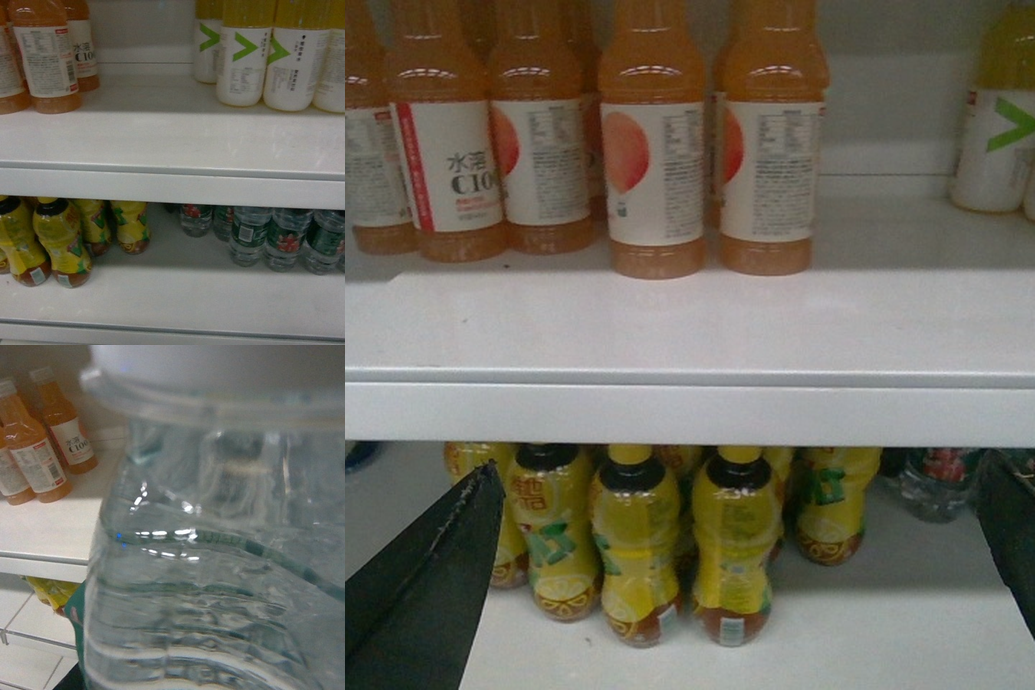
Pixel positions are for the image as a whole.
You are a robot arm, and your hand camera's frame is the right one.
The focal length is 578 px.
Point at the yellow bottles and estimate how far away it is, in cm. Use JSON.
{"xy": [637, 553], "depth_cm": 41.3}
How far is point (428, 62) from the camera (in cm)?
35.4
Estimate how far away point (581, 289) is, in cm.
36.2
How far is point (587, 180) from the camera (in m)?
0.42
